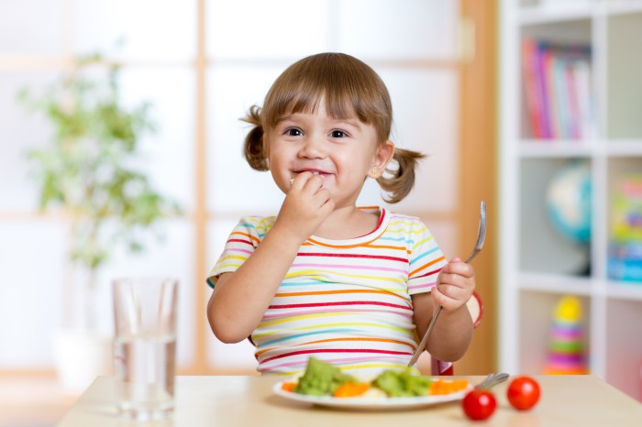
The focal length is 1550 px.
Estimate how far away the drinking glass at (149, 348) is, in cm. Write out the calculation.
Endpoints: (146, 277), (145, 419)
True size ≈ 13.2 cm
Size in the image = √((146 - 145)² + (419 - 277)²) = 142 px
Distance = focal length · true size / size in the image = 1550 · 13.2 / 142 = 144.1 cm
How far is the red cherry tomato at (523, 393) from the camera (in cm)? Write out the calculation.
Endpoints: (523, 375), (523, 411)
True size ≈ 3.4 cm
Size in the image = 411 - 375 = 36 px
Distance = focal length · true size / size in the image = 1550 · 3.4 / 36 = 146.4 cm
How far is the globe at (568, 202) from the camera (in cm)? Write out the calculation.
Endpoints: (576, 161), (576, 243)
True size ≈ 21.6 cm
Size in the image = 243 - 161 = 82 px
Distance = focal length · true size / size in the image = 1550 · 21.6 / 82 = 408.3 cm
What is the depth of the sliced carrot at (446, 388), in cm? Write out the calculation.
Endpoints: (429, 387), (467, 387)
True size ≈ 3.7 cm
Size in the image = 467 - 429 = 38 px
Distance = focal length · true size / size in the image = 1550 · 3.7 / 38 = 150.9 cm
